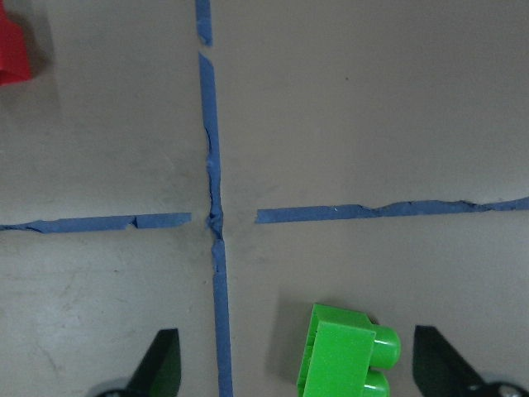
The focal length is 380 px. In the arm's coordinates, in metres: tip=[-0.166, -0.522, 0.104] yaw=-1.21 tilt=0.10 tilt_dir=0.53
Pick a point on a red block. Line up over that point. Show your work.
Red block: at (15, 70)
Where the gripper would land: (286, 277)
Offset right in the image ≈ -0.174 m
Offset up in the image ≈ 0.145 m
Image right, in the arm's axes = (cos(yaw), sin(yaw)) = (cos(-1.21), sin(-1.21)) = (0.353, -0.936)
Image up, in the arm's axes = (-sin(yaw), cos(yaw)) = (0.936, 0.353)
Move = offset right × image right + offset up × image up = -0.174 × (0.353, -0.936) + 0.145 × (0.936, 0.353) = (0.074, 0.214) m
Goal = tip + move = (-0.166, -0.522) + (0.074, 0.214) = (-0.092, -0.308) m
Distance to move = √(0.074² + 0.214²) = 0.226 m
Lined up before the move (within 0.02 m)? 0.226 ≥ 0.02, so no
